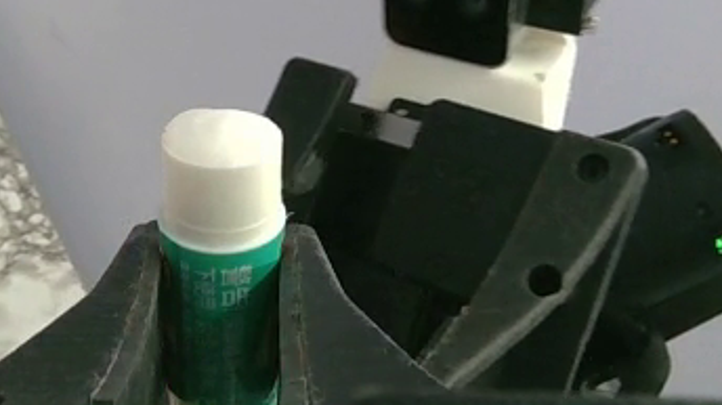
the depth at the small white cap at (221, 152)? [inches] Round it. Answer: 5 inches.
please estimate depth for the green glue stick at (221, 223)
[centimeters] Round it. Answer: 12 centimeters.
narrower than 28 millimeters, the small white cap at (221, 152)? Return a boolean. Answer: True
